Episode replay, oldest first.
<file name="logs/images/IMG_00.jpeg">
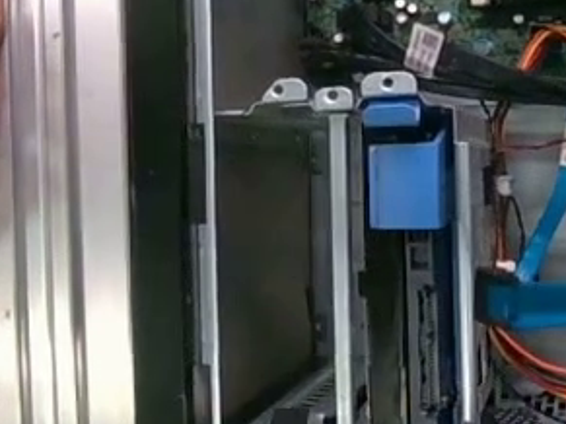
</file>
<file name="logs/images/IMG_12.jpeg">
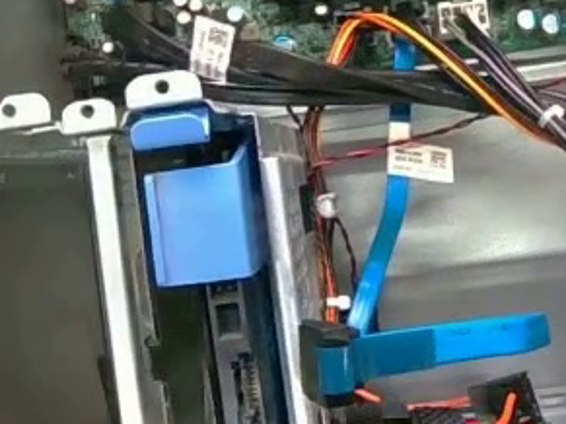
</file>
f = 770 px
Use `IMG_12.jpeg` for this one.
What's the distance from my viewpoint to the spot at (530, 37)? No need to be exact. ~30 cm.
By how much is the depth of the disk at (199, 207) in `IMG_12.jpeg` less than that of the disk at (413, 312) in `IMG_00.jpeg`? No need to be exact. 6 cm.
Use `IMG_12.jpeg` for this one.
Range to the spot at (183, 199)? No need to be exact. ~18 cm.
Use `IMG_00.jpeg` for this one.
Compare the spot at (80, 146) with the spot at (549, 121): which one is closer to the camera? The spot at (549, 121).
